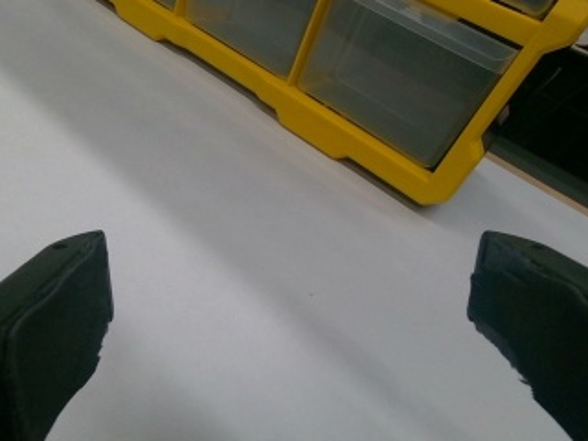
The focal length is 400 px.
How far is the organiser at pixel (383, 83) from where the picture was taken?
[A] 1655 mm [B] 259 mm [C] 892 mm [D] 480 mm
B

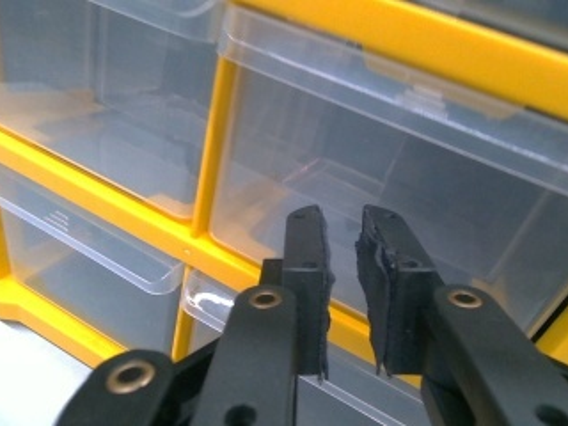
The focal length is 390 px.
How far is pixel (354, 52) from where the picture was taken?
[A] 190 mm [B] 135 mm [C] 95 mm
C

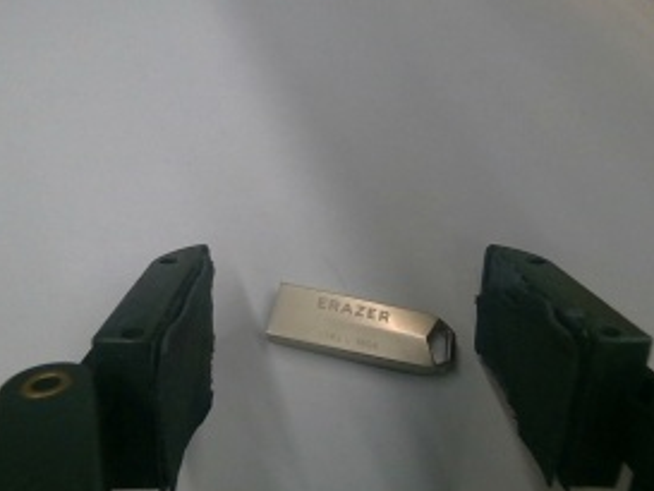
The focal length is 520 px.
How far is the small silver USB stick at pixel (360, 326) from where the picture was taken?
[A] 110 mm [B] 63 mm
A

